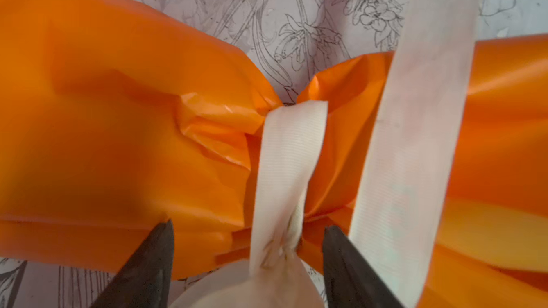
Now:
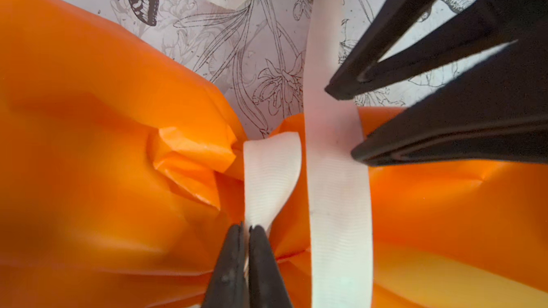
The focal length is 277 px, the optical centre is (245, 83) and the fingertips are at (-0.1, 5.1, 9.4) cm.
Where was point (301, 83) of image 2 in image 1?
[325, 34]
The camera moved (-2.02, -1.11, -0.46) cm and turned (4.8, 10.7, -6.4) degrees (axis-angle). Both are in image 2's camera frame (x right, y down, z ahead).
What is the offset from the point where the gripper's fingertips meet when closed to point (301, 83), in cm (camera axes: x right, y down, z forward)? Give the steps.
Match in image 1: (325, 34)
Lens distortion: small
With the camera's turn undone = (325, 34) rotated by (-4.8, -10.7, 6.4) degrees = (274, 65)
Parallax in x = 274 - 301 = -27 px
Pixels from centre = 274 - 245 = 29 px
Depth = (focal length * move right - pixels from centre * move ahead) / parallax = (277 * (-2.02) - 29 * (-0.46)) / (-27) = (-559.54 - (-13.34)) / (-27) = -546.2 / (-27) = 20.2 cm
Right of the camera = (x - centre x) * depth / focal length = (301 - 245) * 20.2 / 277 = 4.1 cm
Down from the camera = (y - centre y) * depth / focal length = (83 - 83) * 20.2 / 277 = 0.0 cm
Offset = (right, down, depth) - fingertips = (4.1, 0.0, 20.2) - (-0.1, 5.1, 9.4) = (4.2, -5.1, 10.8) cm
If I closed now, would that point be between the fingertips? no
